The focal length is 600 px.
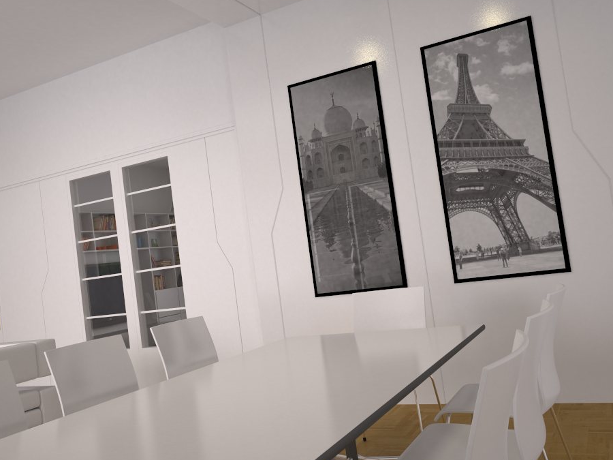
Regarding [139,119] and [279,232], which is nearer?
[279,232]

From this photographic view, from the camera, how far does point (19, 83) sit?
6484 mm

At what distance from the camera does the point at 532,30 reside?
4201mm

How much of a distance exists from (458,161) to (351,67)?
45.4 inches

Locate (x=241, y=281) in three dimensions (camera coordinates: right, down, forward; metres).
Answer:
(-0.59, 0.47, 5.48)

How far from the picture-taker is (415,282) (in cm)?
459

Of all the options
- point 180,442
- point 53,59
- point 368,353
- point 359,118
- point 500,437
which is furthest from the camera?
point 53,59

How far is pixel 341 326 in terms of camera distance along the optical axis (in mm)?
4868

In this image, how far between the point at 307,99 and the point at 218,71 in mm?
1095

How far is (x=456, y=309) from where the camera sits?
4.46 m

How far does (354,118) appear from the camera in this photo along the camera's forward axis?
4.78 metres

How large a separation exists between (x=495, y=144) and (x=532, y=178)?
0.35 m

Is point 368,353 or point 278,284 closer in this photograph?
point 368,353

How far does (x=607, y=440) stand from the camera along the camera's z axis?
3.33m

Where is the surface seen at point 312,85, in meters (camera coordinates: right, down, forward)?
(0.05, -1.18, 4.94)

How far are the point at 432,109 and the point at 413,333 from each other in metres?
1.97

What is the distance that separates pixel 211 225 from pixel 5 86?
9.80 feet

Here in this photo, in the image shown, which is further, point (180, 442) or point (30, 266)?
point (30, 266)

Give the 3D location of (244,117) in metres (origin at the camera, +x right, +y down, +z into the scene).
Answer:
(-0.54, -0.98, 5.25)

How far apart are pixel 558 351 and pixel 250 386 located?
267 centimetres

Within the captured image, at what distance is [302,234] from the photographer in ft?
16.5

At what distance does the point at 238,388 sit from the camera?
2.32m

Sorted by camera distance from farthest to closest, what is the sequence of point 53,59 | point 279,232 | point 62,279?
point 62,279 → point 53,59 → point 279,232
